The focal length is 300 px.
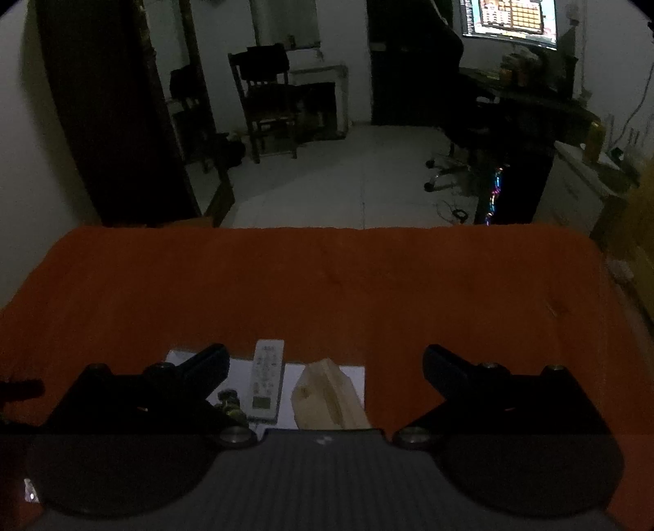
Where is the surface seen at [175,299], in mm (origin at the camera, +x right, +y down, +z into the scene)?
(-352, 44, 631)

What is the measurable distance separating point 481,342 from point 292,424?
1.143 ft

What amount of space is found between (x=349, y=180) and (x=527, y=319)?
162.3 centimetres

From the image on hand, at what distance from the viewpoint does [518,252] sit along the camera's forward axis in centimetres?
63.3

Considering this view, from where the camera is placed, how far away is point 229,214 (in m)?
1.737

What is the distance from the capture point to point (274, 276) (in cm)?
65.5

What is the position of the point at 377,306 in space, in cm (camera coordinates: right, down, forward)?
(8.8, 5.0, 57.6)

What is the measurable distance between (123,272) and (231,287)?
0.370 metres

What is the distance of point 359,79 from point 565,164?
7.641 ft

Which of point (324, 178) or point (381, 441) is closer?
point (381, 441)

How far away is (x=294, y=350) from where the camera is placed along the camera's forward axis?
525 millimetres

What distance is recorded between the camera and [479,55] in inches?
75.05

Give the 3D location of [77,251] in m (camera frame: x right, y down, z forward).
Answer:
(-0.898, -0.100, 0.804)

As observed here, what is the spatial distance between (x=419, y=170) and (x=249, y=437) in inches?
84.14

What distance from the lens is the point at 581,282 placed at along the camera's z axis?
54.5cm

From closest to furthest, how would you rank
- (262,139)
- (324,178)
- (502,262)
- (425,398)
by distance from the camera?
(425,398) < (502,262) < (324,178) < (262,139)

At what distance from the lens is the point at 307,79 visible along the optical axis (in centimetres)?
220.9

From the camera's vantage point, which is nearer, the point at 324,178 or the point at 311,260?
the point at 311,260

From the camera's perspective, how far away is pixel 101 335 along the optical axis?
0.564m

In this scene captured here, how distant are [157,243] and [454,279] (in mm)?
796

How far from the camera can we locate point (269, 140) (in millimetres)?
2558

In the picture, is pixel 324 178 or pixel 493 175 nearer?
pixel 493 175

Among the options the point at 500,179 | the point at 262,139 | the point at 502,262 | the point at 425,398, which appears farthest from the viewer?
the point at 262,139
